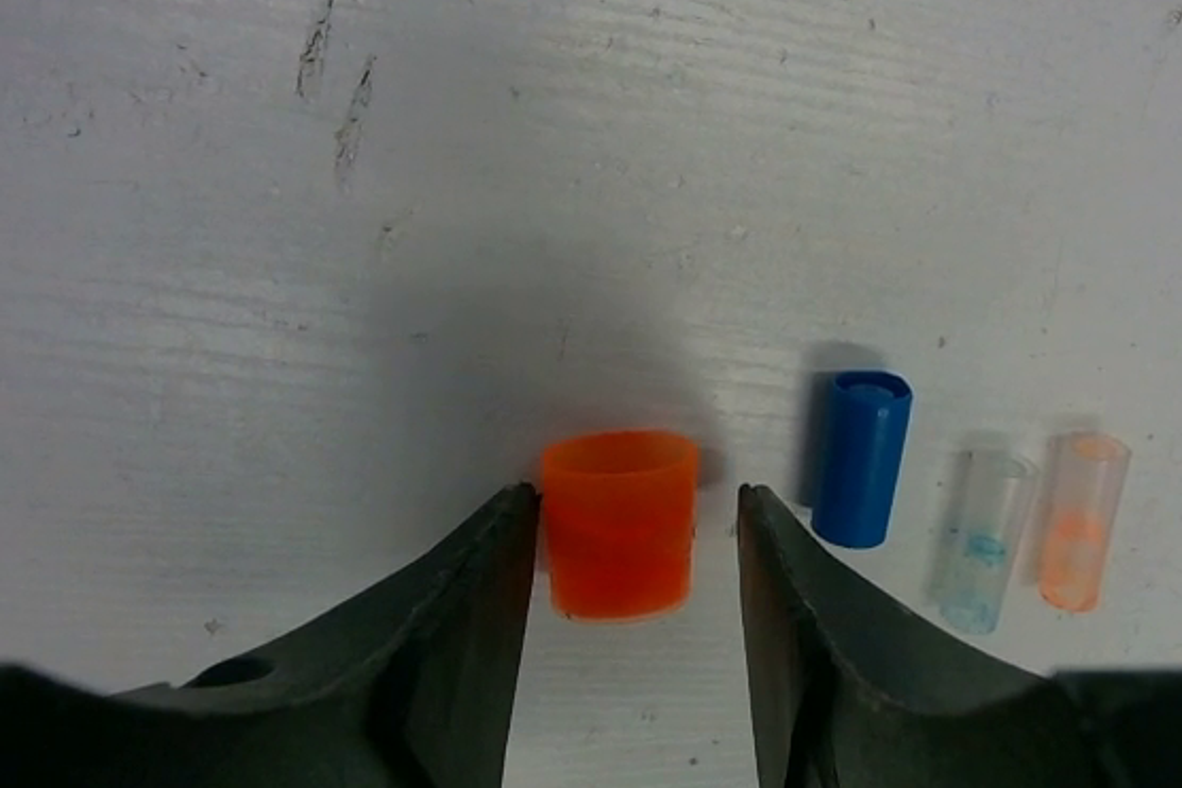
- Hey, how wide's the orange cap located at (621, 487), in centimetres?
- 2.6 cm
